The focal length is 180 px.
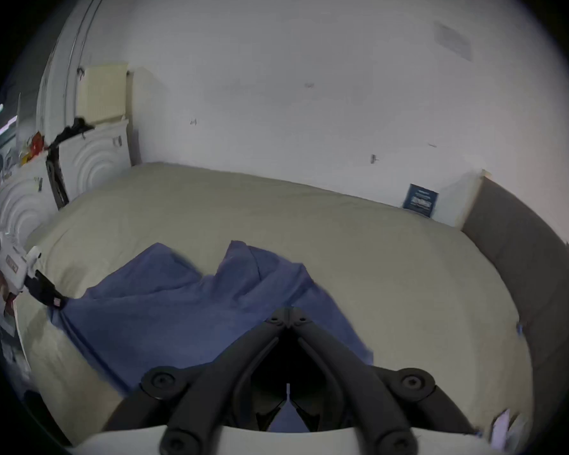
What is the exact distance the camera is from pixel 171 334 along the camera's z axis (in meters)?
0.215

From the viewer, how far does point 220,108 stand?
30.32 inches

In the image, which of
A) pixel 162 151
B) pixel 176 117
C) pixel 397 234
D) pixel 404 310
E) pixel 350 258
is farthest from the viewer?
pixel 162 151

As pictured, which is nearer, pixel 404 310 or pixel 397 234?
pixel 404 310

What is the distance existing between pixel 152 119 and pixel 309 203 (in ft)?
3.988

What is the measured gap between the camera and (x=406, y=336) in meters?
0.240

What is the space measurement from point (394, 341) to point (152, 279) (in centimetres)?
46.2

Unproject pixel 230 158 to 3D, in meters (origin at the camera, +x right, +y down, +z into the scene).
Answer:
(-0.293, -0.370, 0.904)

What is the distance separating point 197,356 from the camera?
19.7 cm

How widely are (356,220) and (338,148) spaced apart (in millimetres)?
368

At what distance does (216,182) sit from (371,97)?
2.565 ft

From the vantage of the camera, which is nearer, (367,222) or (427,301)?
(427,301)

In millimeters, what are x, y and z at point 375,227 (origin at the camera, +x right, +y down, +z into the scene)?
(302, 1, 550)

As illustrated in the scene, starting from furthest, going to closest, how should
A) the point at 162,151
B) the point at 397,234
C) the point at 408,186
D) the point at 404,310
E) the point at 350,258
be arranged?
the point at 162,151
the point at 408,186
the point at 397,234
the point at 350,258
the point at 404,310

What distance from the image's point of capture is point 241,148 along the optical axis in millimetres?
860

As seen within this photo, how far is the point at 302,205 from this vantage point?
0.627m

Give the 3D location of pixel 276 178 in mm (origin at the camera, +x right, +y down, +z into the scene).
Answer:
(-43, -248, 898)

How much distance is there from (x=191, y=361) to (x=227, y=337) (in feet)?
0.221

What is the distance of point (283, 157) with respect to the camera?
832 mm

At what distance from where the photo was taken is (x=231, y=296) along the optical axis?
286 millimetres

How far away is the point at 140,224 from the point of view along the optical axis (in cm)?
43.7

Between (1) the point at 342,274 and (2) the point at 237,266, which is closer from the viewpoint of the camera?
(2) the point at 237,266

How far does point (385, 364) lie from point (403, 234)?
0.454m
